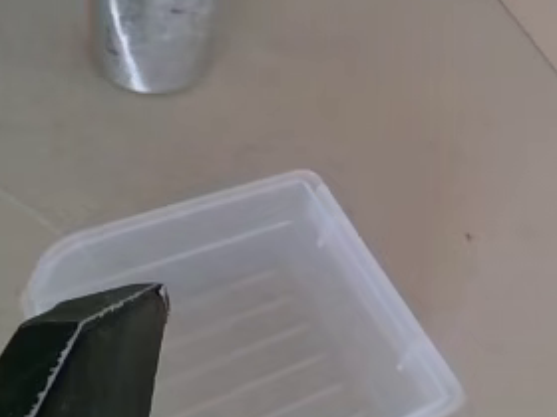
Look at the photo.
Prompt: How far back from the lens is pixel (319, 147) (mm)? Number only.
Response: 356

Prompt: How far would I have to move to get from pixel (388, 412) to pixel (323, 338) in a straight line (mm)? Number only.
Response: 37

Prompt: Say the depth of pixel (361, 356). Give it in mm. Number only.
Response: 291

